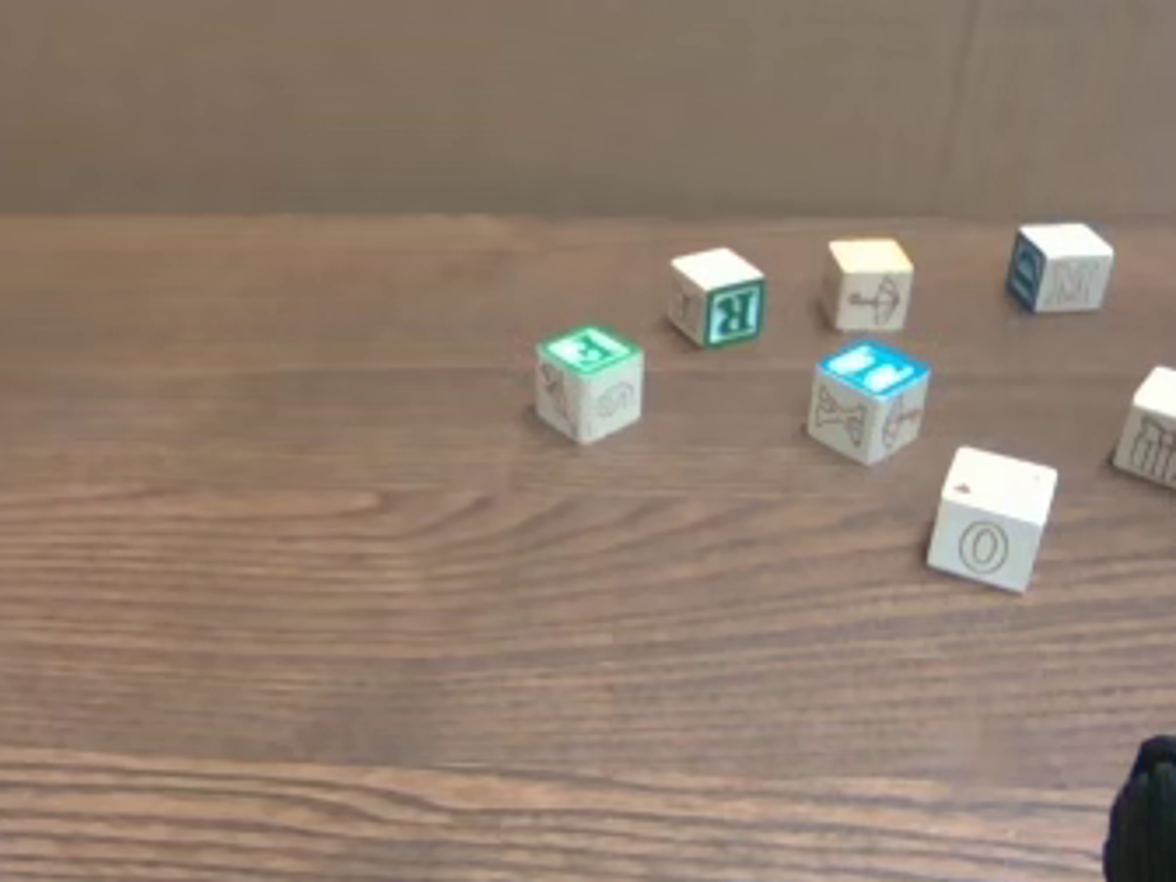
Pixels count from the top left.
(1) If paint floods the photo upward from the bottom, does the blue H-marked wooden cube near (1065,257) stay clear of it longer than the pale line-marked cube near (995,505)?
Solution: Yes
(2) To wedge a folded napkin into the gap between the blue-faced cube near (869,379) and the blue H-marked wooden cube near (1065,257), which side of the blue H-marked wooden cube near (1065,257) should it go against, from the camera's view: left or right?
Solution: Left
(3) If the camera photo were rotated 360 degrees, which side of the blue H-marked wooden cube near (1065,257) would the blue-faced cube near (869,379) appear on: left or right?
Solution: Left
